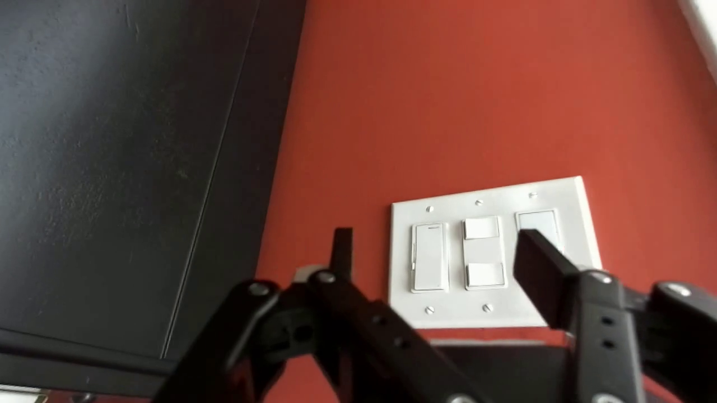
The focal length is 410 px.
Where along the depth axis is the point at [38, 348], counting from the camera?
About 22.2 cm.
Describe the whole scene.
A white plate holding several switches is mounted on a red wall, next to a large black panel on the left. Black gripper fingers with visible screws reach in from the bottom of the view.
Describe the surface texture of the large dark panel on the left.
It is slightly glossy, with rough, bumpy patches and a few scuff-like marks.
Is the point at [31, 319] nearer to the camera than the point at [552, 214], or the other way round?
The point at [31, 319].
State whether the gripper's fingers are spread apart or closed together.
Spread apart
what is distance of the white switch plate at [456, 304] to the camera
About 33.1 cm.
